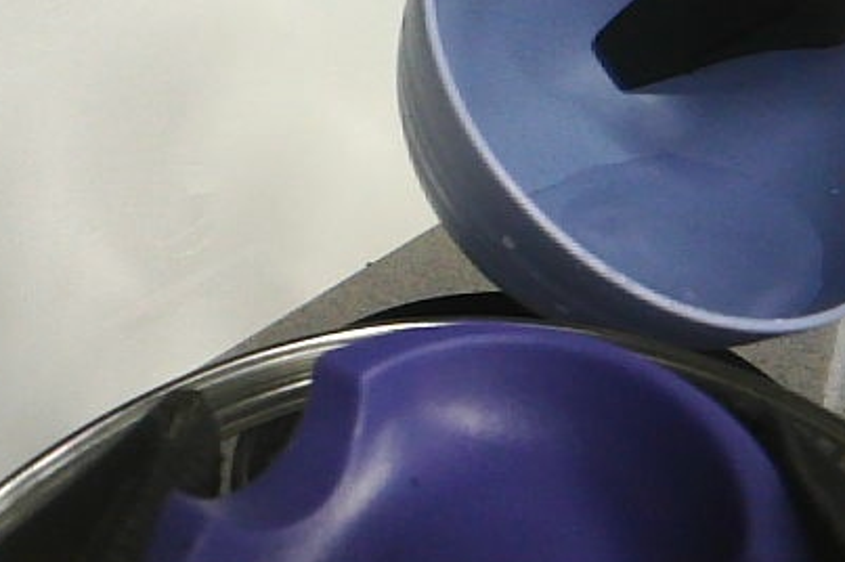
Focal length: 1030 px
Depth-wise, along the approach, the light blue bowl located at column 726, row 206 lies in front of the fingers by 7.4 in.
Measured against the claw, the light blue bowl located at column 726, row 206 lies right.
